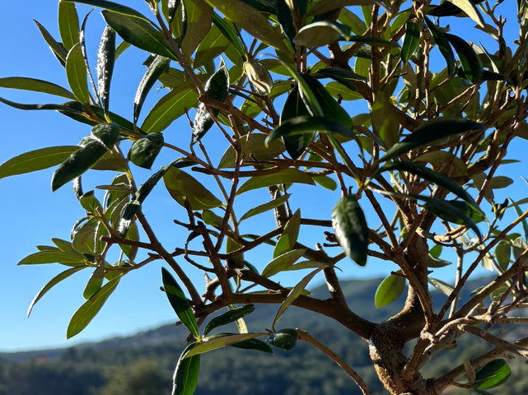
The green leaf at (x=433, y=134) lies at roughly 0.32 m from the camera.
